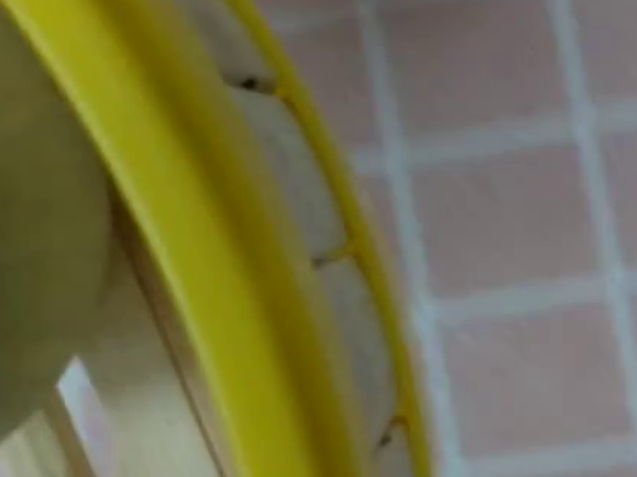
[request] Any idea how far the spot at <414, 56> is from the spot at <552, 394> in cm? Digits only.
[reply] 7.5
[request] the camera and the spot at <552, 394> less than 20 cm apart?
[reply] no
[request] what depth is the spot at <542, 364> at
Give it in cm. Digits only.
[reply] 28.0
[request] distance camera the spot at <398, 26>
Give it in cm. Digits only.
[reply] 28.5
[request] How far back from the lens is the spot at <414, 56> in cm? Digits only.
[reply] 28.5
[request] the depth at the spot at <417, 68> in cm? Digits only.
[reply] 28.5
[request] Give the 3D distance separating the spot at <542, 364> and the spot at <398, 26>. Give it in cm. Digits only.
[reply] 7.5
